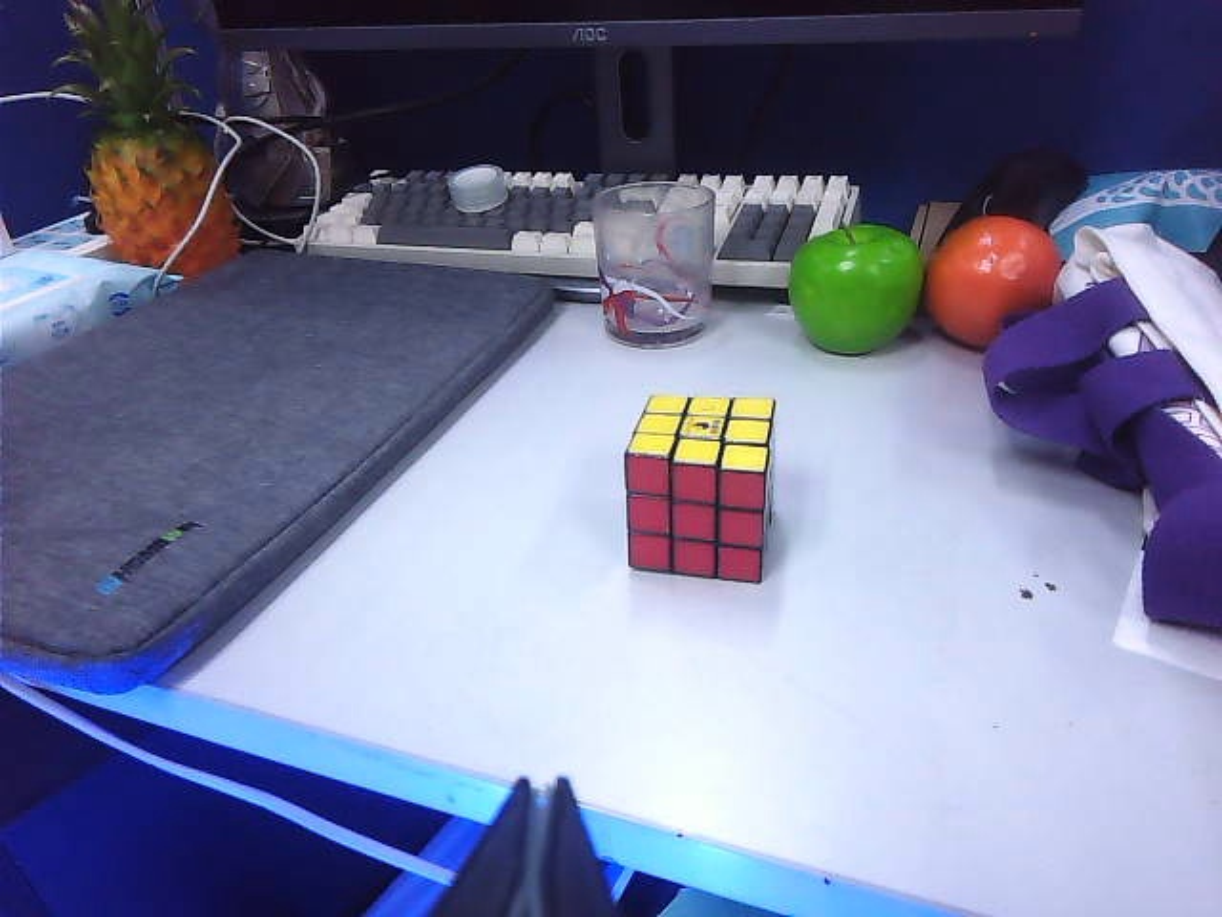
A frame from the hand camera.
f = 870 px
Query: If a function returns true when its first argument is farther from the camera, does `check(the green apple, the cube at pixel (697, 457))` return true? Answer in JSON.
Result: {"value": "yes"}
Query: Pushing it away from the image centre, which direction does the green apple go: right or left? Answer in JSON.
Result: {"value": "right"}
Query: To hide the green apple, which half of the photo should you cover, the right or left? Answer in JSON.
Result: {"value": "right"}
Query: Zoomed in at the bottom of this image and scrolling up, which of the green apple or the cube at pixel (697, 457) comes into view first? Answer in JSON.
Result: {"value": "the cube"}
Query: Assuming identical actual sizes, which would cover more pixels: the green apple or the cube at pixel (697, 457)? Answer in JSON.
Result: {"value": "the cube"}
